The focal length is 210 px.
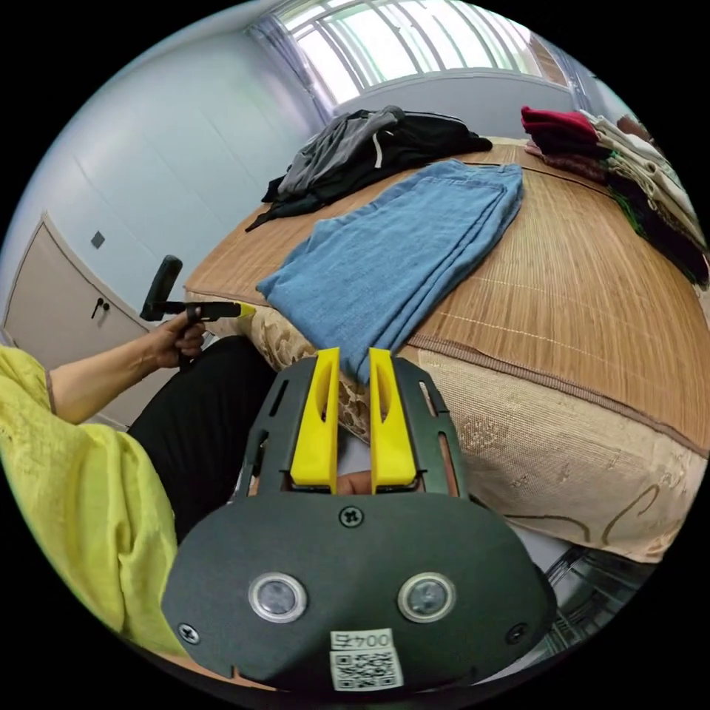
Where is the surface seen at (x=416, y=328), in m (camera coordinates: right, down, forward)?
(0.055, -0.031, 0.186)

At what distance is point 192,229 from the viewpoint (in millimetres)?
1029

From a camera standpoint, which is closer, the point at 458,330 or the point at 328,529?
the point at 328,529

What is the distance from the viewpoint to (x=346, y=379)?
0.671 ft

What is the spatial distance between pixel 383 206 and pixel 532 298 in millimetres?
309

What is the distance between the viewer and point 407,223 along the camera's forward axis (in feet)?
0.861

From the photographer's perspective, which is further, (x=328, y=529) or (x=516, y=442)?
(x=516, y=442)

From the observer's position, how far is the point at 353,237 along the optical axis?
0.290 m

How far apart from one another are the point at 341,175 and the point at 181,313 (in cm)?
62.4

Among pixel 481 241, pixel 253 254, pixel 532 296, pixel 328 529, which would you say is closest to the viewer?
pixel 328 529

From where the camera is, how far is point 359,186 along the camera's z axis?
49.5 centimetres

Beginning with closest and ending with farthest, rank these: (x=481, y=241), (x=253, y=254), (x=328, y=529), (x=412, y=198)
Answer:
1. (x=328, y=529)
2. (x=481, y=241)
3. (x=412, y=198)
4. (x=253, y=254)

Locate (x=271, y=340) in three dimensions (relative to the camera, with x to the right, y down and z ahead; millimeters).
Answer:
(-127, -30, 289)

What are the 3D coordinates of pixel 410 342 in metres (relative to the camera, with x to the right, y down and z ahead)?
(0.048, -0.017, 0.181)

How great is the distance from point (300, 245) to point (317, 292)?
15.6 cm

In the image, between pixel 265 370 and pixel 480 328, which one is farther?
pixel 265 370

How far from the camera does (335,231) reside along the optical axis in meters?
0.315

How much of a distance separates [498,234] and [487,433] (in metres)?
0.243

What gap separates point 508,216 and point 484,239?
0.108 metres

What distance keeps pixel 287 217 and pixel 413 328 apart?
2.391 ft

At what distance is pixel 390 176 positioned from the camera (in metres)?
0.490

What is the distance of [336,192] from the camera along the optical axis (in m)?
0.497

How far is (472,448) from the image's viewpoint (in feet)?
0.441
